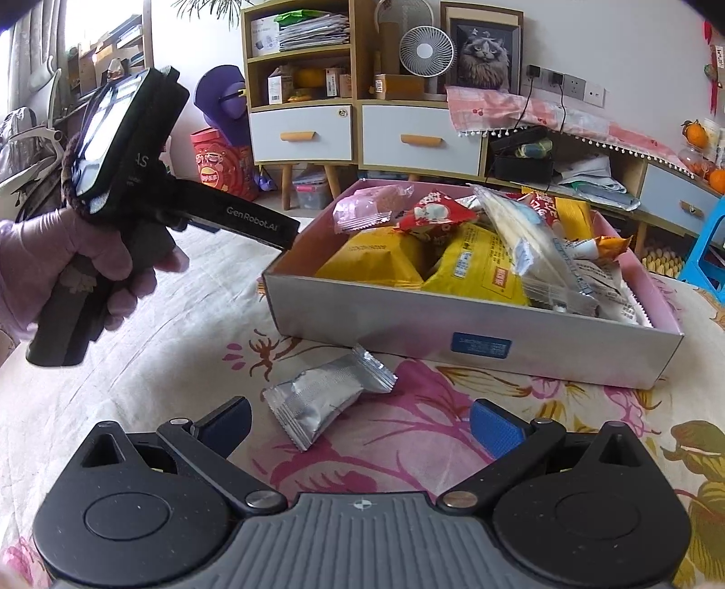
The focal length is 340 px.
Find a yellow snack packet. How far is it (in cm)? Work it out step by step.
Pixel: (384, 256)
Opposite edges: (338, 250), (425, 261)
Apparent size = sqrt((425 - 338)^2 + (261 - 250)^2) = 88 px
True size ≈ 5.2 cm
Depth = focal length * true size / apparent size = 340 * 5.2 / 88 = 20.1 cm
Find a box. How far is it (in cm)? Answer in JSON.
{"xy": [391, 86], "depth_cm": 81.3}
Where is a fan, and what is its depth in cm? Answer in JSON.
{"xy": [426, 48], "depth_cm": 78.6}
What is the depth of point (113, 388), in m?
0.18
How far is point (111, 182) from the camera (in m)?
0.12
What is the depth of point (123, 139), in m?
0.11
